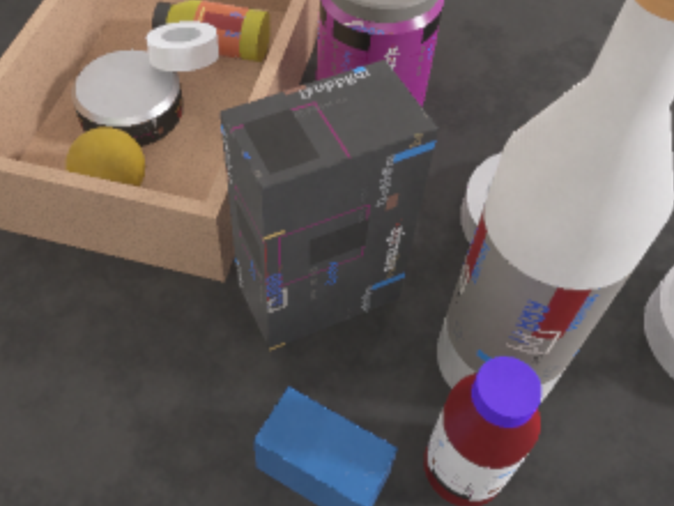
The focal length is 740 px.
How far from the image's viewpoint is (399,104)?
1.255 ft

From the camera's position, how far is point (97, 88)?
1.846 feet

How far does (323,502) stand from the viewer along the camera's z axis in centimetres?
42.8

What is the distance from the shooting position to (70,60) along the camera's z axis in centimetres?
60.6

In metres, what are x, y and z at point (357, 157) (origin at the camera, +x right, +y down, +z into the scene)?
(0.010, -0.047, 0.363)

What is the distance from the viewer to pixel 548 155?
315 mm

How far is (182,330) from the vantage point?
0.495 meters

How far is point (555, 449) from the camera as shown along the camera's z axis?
466 millimetres

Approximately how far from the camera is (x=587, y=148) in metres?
0.302

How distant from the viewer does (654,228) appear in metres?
0.325

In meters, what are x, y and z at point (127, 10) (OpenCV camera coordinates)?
(-0.195, -0.226, 0.669)

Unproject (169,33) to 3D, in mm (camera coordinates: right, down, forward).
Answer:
(-135, -176, 579)
